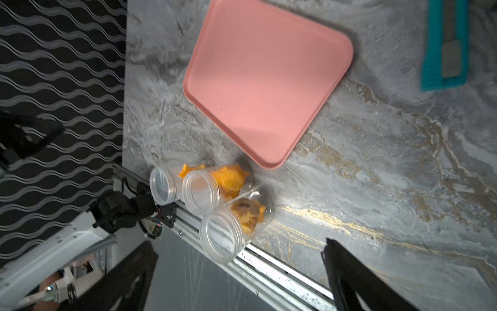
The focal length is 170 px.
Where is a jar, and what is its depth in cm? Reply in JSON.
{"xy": [230, 226], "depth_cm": 22.8}
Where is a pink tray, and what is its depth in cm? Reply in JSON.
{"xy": [270, 63], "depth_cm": 30.9}
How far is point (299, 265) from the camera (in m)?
0.30
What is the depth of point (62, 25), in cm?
52.0
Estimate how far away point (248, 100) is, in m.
0.34
